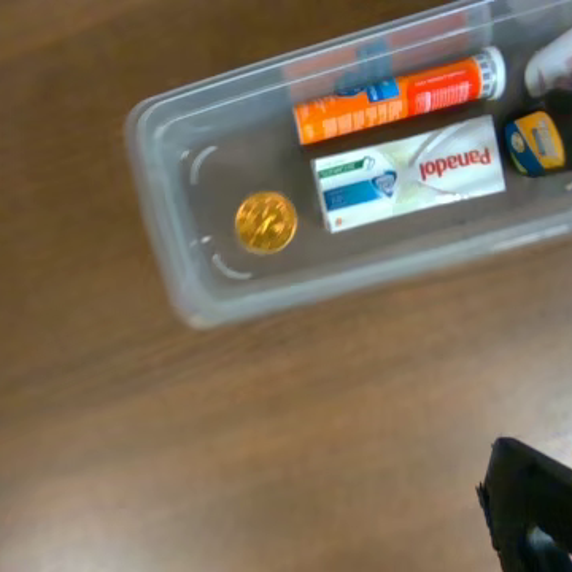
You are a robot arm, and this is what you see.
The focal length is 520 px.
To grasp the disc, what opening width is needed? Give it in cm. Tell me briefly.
Probably around 4.1 cm.

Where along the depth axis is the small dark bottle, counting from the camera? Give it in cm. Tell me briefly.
Roughly 32.1 cm.

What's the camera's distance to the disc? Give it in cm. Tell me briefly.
Around 33.4 cm.

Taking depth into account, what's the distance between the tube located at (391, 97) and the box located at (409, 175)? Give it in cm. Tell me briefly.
approx 5.3 cm

